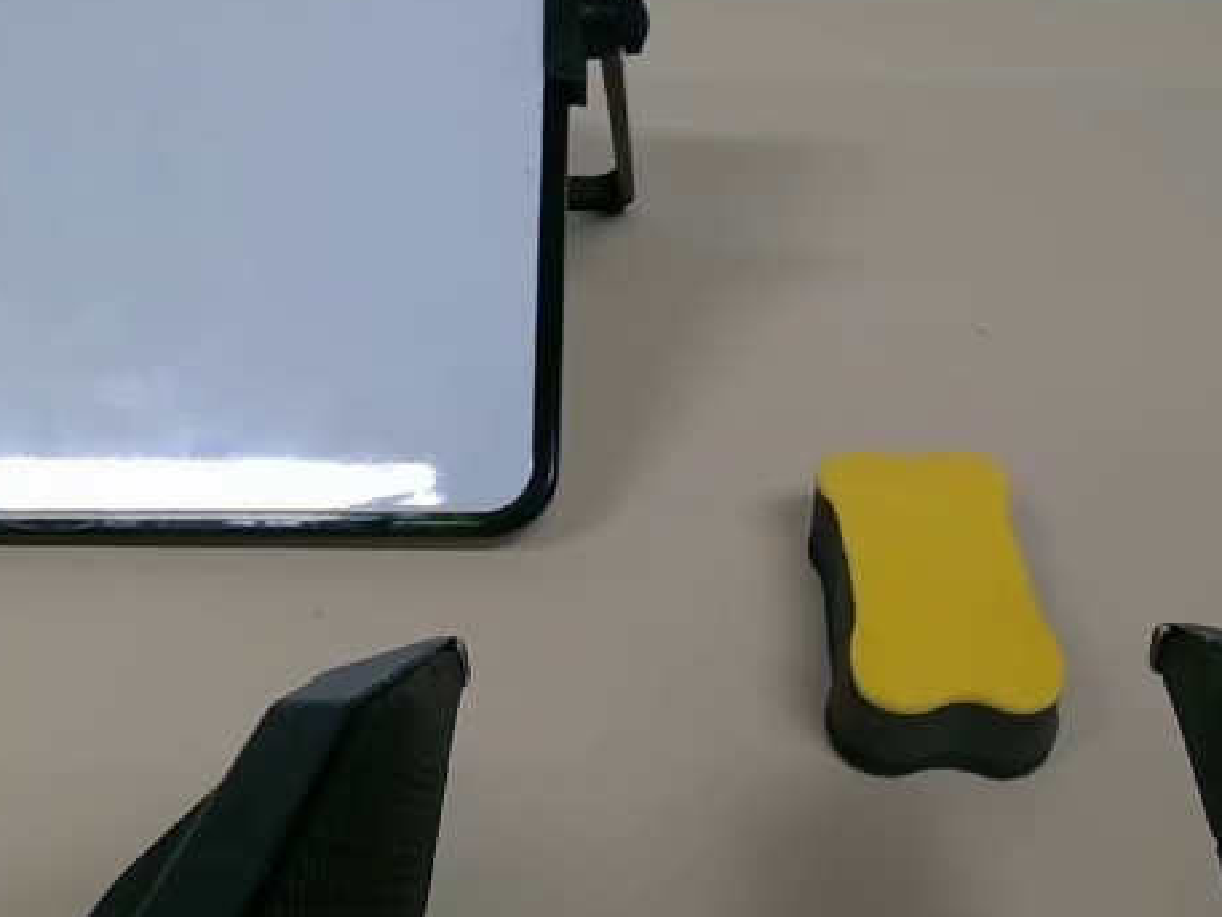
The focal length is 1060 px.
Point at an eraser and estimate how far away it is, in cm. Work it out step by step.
Position in the image: (934, 608)
Opposite edges: (826, 626), (1042, 605)
Size in pixels = sqrt((1042 - 826)^2 + (626 - 605)^2) = 217 px
Actual size ≈ 3.9 cm
Distance from the camera = focal length * actual size / size in pixels = 1060 * 3.9 / 217 = 19.1 cm
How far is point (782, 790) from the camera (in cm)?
17.8
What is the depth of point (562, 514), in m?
0.22
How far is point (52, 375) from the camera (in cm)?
20.6
